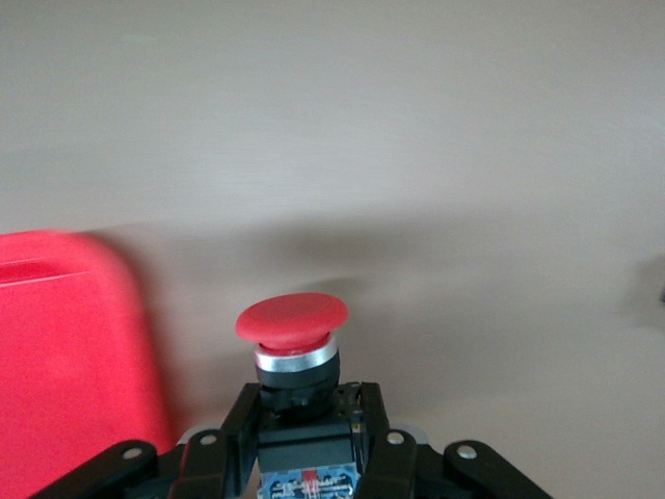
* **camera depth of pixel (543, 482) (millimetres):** 236
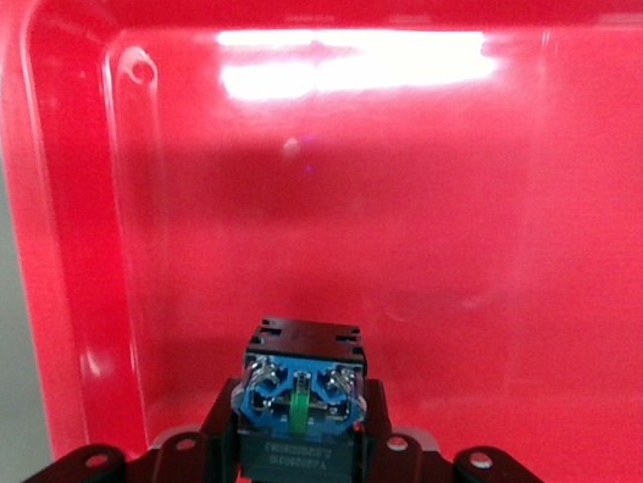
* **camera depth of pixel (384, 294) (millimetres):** 194
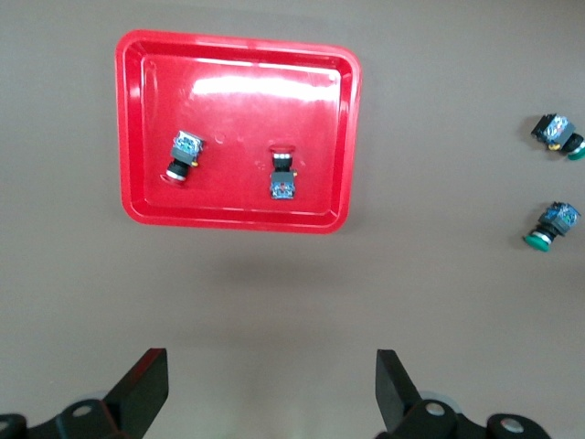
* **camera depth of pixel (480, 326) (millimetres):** 619
